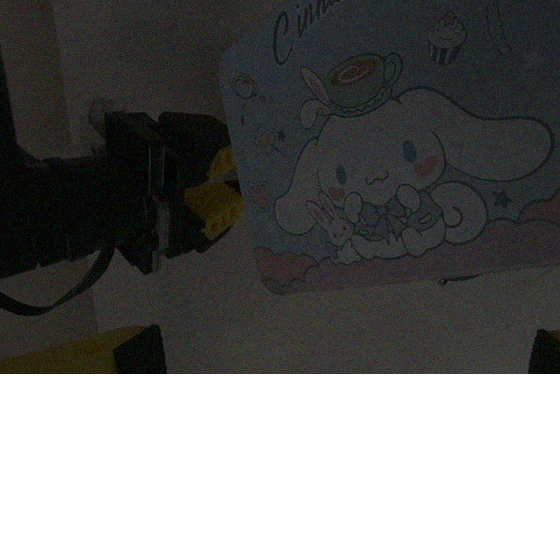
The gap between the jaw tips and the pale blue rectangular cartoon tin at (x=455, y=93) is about 89 millimeters.
